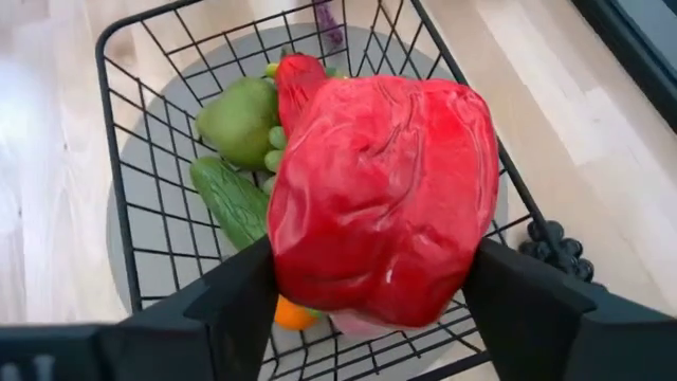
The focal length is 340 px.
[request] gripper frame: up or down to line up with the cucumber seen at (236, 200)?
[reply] down
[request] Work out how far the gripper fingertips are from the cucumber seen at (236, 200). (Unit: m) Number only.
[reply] 0.168
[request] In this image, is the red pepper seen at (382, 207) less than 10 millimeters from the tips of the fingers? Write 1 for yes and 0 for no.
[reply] 0
